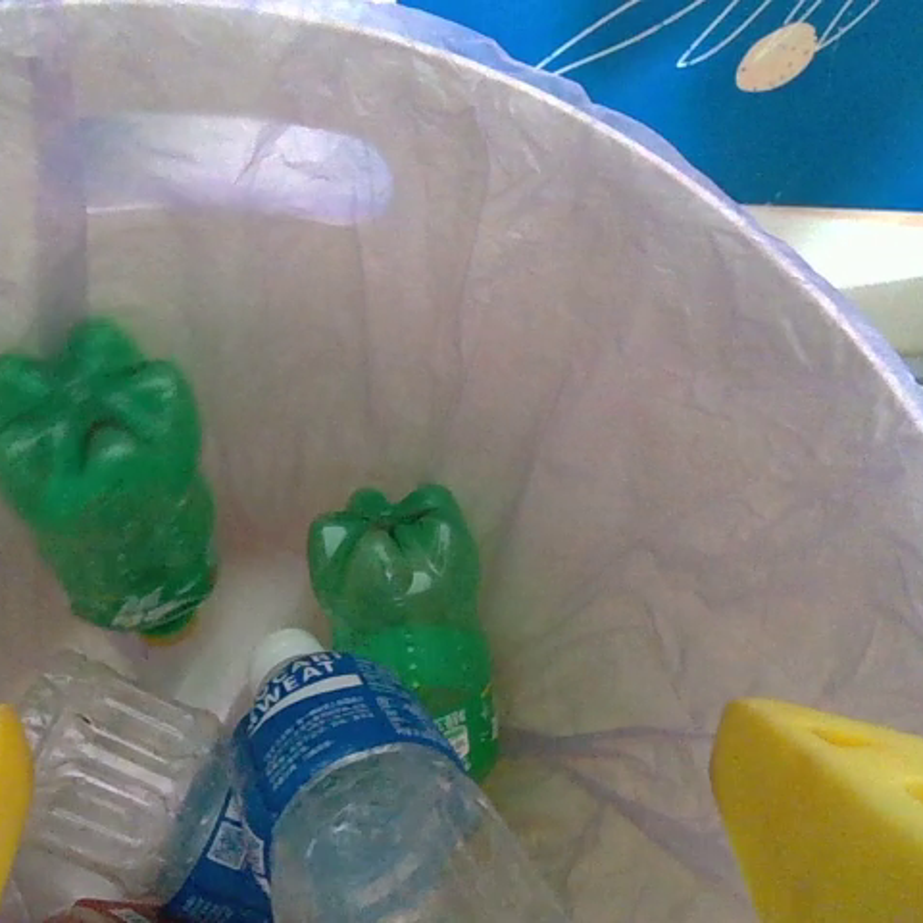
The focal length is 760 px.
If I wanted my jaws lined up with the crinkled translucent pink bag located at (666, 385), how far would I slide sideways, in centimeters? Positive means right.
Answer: 7.2
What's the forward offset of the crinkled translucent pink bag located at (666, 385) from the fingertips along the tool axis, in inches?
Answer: 4.1
